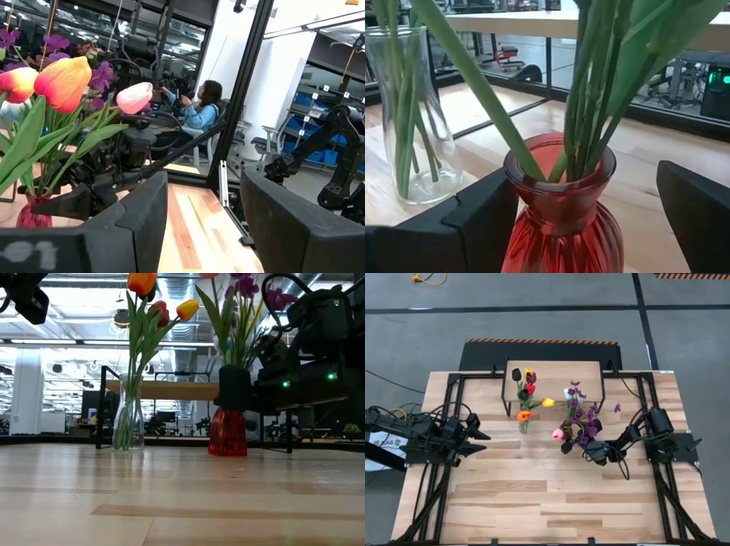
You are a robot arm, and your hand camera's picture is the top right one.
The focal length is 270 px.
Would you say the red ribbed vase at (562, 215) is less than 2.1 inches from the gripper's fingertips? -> yes
